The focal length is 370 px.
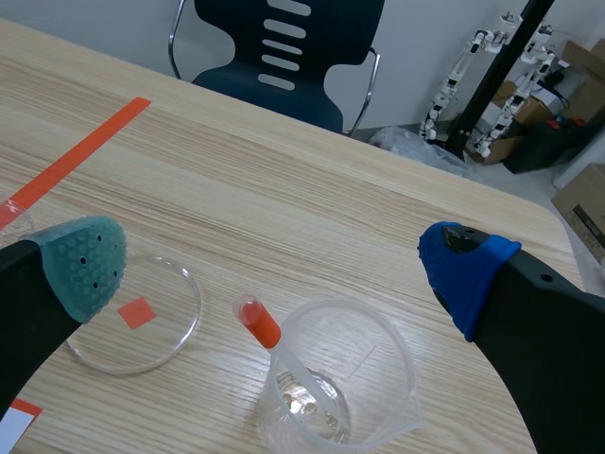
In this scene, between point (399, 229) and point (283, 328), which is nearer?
point (283, 328)

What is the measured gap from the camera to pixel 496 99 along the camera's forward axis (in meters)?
1.582

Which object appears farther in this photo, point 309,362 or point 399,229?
point 399,229

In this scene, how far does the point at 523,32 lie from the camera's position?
4.208 feet

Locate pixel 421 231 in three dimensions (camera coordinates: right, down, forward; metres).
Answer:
(0.118, 0.007, 0.387)

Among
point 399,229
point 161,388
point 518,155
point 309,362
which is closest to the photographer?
point 161,388

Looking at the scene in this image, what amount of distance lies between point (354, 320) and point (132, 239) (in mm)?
198

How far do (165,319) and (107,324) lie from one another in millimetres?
39

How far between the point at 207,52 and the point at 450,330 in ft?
3.358

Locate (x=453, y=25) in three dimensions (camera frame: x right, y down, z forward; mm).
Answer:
(537, -739, 1355)

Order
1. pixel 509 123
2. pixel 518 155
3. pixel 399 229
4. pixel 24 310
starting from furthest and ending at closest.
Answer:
pixel 518 155 → pixel 509 123 → pixel 399 229 → pixel 24 310

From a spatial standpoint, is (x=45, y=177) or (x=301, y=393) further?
(x=45, y=177)

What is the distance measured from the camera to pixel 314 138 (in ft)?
1.474

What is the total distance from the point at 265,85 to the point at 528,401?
1.043m

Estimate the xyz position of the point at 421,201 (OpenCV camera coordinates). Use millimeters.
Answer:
(127, -26, 417)

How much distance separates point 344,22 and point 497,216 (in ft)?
2.102

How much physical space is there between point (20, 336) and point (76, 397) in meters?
0.191

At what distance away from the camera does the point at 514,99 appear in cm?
148.2

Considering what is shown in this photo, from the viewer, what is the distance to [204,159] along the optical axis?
15.22 inches

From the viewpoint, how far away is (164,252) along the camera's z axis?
306 millimetres

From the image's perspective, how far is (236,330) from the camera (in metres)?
0.277

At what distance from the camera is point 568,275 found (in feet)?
1.285

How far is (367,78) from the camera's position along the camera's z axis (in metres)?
1.359
